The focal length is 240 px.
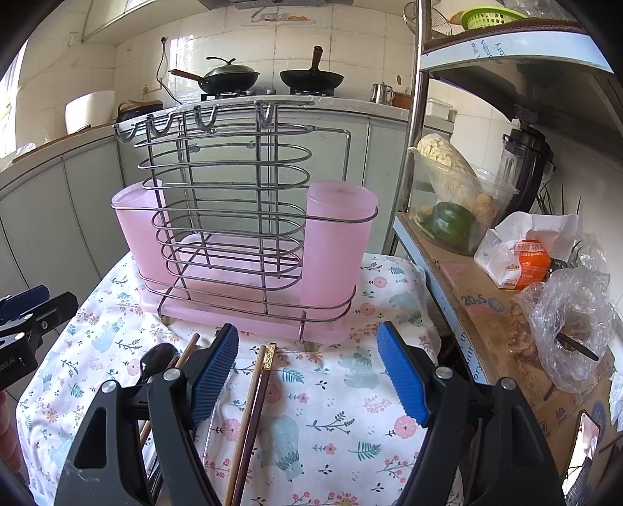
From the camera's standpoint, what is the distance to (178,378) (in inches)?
2.60

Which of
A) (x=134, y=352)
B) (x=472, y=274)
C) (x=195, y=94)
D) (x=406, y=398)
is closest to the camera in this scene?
(x=406, y=398)

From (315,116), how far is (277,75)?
2.192ft

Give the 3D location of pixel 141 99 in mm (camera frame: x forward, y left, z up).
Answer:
(1037, 1161, 1136)

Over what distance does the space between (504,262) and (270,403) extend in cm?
39.2

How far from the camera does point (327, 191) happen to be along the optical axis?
18.8 cm

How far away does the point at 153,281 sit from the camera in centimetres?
23.9

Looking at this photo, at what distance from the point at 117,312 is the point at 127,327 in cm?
3.9

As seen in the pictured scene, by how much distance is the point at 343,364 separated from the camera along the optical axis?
0.24 meters

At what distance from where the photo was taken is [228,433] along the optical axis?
6.60 inches

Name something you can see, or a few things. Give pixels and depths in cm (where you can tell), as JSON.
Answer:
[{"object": "orange packet", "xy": [525, 265]}, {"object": "black spoon", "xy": [155, 359], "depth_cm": 20.6}, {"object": "vegetable container", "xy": [455, 202], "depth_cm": 39.0}]

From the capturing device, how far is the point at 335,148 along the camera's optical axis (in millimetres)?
872

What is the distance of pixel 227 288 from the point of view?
0.904 feet

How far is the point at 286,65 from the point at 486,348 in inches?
62.01

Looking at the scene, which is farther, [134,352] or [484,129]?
[484,129]

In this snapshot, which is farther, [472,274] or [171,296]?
[472,274]

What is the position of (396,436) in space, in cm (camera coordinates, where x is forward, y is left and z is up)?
(16.5, -7.8, -15.6)

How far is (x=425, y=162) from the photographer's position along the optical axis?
40.0cm
